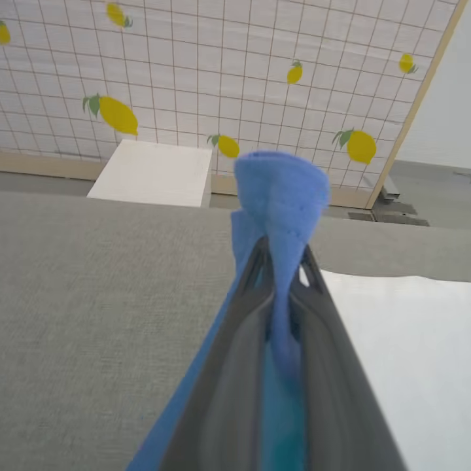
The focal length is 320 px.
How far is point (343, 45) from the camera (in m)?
0.655
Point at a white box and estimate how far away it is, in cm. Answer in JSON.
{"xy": [154, 173], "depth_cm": 72.3}
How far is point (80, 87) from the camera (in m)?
0.703
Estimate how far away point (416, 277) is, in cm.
30.2
